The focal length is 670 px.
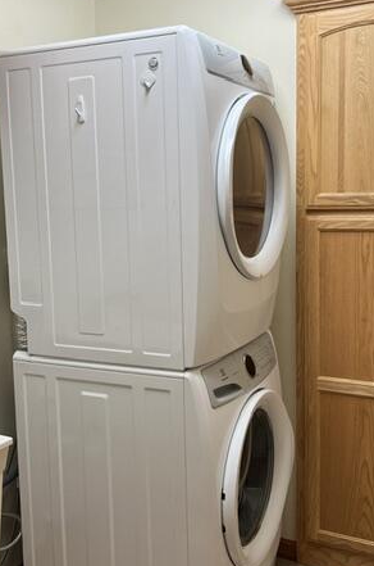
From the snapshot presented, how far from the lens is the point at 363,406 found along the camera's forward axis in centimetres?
233

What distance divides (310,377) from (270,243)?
1.96 ft

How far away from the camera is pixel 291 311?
8.04ft

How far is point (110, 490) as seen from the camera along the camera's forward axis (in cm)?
195

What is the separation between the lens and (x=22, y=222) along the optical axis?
6.46 ft

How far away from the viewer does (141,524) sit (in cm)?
192

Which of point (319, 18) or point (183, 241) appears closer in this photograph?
point (183, 241)

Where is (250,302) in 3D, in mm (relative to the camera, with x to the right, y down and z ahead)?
(187, 57, 1971)

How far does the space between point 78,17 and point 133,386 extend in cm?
155

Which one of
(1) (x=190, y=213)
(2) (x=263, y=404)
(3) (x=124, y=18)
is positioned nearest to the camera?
(1) (x=190, y=213)

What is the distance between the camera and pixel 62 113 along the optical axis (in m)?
1.85

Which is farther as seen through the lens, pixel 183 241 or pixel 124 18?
pixel 124 18

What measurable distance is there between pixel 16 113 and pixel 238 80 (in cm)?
65

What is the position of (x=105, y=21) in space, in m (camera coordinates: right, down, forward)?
(-0.33, -1.06, 2.69)

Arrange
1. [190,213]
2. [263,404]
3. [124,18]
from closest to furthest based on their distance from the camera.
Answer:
[190,213]
[263,404]
[124,18]

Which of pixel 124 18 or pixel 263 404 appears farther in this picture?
pixel 124 18

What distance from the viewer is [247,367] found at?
2.04 meters

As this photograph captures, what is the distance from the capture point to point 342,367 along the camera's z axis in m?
2.34

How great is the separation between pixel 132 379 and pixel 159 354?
0.12m

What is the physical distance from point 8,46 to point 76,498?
1.50 m

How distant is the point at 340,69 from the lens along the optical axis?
87.1 inches

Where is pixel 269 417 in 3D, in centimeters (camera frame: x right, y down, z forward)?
(27, 44, 218)

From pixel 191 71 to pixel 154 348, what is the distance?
73cm
